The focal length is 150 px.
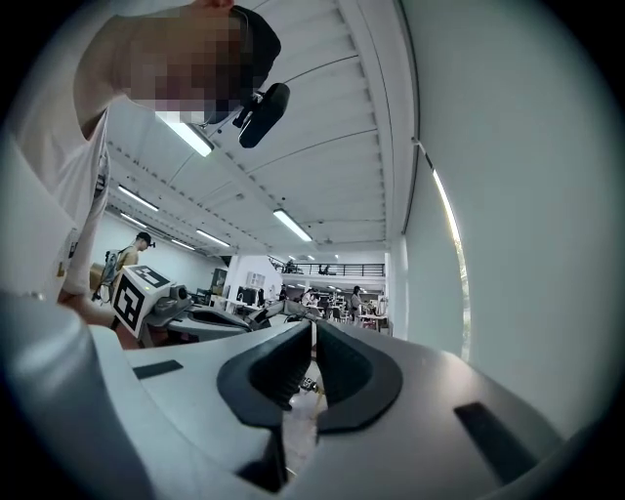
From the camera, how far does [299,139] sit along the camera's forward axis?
144.5 centimetres

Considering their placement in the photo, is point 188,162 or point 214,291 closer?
point 188,162

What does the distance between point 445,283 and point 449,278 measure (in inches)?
2.86

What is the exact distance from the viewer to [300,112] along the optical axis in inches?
45.29

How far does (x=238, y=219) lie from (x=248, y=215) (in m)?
0.435

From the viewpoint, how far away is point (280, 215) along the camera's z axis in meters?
2.359

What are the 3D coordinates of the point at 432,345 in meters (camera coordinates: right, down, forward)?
(0.881, 0.728, 0.811)

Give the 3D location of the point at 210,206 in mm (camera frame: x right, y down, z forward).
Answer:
(-2424, -968, 2975)

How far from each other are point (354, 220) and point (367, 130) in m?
1.820

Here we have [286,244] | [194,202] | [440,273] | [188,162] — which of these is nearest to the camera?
[440,273]

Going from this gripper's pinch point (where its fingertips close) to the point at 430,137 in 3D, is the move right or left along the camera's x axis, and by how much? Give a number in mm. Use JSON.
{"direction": "right", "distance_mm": 814}

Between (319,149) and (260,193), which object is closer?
(319,149)

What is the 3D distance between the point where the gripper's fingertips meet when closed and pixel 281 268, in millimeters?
4976

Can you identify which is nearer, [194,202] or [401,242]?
[401,242]

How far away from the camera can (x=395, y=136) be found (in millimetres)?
1040

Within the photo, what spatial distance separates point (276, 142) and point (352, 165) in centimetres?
96.3

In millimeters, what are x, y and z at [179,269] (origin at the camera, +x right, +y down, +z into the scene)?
(-4864, 761, 4208)

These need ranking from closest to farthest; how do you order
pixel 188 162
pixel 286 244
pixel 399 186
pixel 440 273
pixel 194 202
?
pixel 440 273
pixel 399 186
pixel 188 162
pixel 194 202
pixel 286 244

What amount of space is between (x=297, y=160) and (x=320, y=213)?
1.255m

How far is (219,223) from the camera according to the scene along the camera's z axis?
370.0cm

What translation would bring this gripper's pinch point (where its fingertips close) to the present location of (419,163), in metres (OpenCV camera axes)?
(0.974, -0.831, 0.977)

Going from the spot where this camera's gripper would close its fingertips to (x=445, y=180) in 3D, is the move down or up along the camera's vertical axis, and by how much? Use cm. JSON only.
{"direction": "up", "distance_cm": 46.5}

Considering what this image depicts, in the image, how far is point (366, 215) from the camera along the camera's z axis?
8.827 ft

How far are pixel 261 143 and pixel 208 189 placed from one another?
5.515ft

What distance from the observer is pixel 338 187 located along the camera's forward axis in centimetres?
212.7

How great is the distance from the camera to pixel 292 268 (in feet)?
16.119

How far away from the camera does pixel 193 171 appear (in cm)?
193.5
